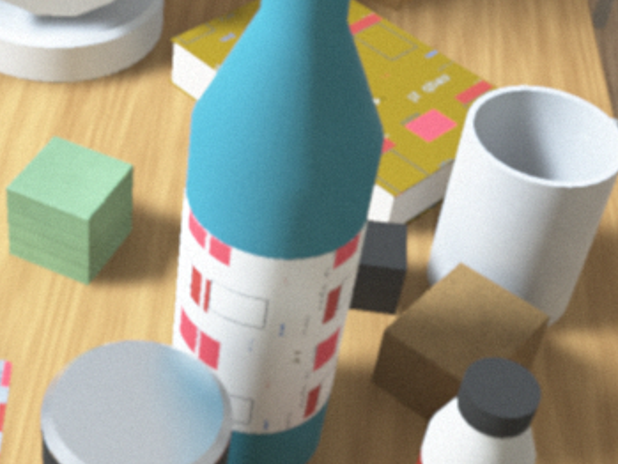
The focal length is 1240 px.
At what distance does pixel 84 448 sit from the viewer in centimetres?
45.5

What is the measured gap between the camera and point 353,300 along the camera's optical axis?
0.672 metres

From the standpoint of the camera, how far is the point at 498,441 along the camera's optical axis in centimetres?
49.1

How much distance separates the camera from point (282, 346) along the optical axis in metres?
0.519

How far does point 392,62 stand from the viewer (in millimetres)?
791

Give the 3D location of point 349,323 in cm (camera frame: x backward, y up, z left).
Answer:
(-67.0, -4.9, -2.1)

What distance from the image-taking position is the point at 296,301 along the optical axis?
50.2 centimetres

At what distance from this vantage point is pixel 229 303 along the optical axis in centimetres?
50.5

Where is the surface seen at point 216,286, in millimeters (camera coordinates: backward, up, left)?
(-503, -22, 37)

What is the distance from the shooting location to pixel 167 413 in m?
0.472

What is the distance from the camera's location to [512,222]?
2.058 feet
